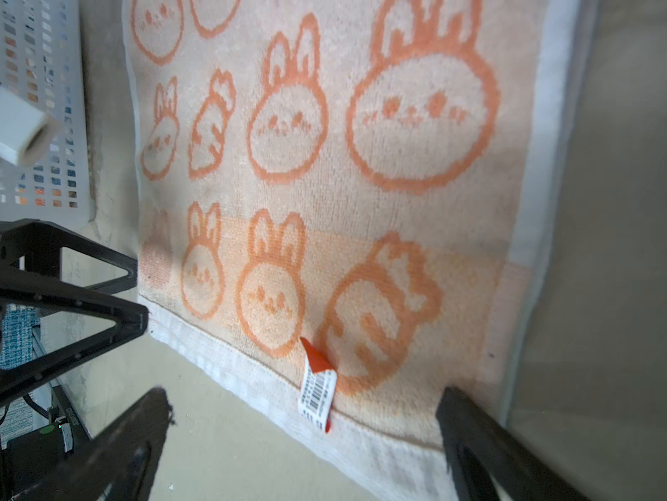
Question: Is the barcode label at (x=319, y=383) less than 2 cm from where the fingers end? Write 1 for yes and 0 for no.
Answer: 0

